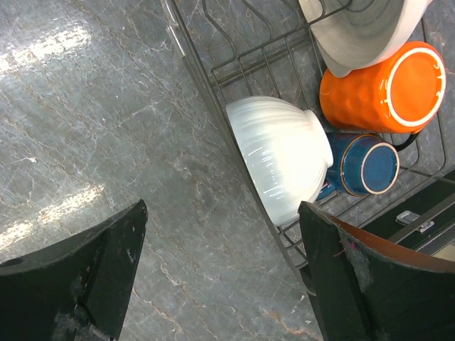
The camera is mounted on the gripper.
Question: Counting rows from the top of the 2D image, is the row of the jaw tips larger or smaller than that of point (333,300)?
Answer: smaller

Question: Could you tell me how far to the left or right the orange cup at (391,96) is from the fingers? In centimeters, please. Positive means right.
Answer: 15.0

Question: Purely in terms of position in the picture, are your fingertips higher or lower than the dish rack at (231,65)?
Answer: lower

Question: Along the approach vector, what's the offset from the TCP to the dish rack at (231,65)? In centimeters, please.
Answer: 19.9

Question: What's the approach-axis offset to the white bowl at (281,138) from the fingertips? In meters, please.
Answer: 0.070

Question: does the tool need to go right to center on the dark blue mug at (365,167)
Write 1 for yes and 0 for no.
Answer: 1

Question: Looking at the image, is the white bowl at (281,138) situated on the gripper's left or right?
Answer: right

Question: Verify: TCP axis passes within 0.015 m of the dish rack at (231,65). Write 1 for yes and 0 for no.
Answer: 0

